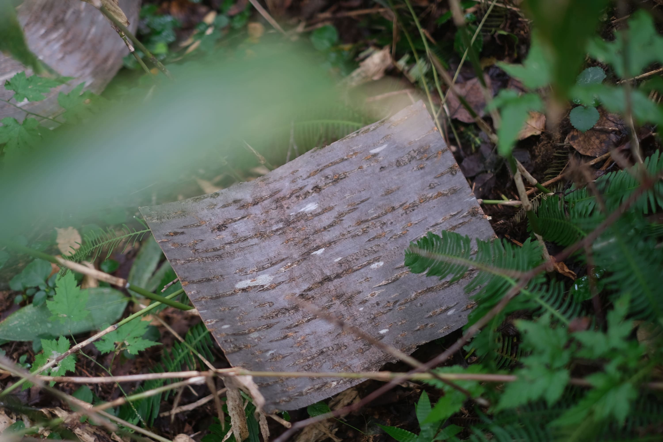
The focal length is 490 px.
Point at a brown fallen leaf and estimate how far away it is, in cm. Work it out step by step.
Position in the image: (599, 135)
Endpoints: (574, 148), (623, 122)
Apparent size = √((623 - 574)² + (148 - 122)²) = 55 px
True size ≈ 6.0 cm
Distance = focal length · true size / apparent size = 490 · 6.0 / 55 = 53.5 cm
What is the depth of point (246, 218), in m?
0.491
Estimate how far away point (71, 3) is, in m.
0.686
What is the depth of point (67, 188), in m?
0.447
